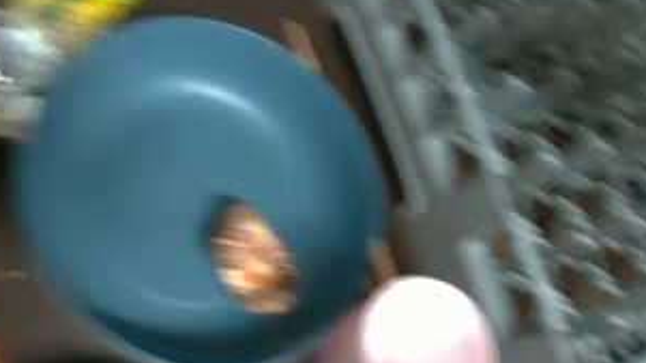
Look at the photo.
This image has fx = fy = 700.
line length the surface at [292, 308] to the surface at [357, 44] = 188 mm
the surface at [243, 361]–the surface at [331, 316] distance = 58 mm
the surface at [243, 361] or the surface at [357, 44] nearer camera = the surface at [243, 361]
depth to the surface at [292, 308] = 406 mm
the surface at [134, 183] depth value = 402 mm
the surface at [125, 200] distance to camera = 397 mm
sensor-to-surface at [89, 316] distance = 351 mm
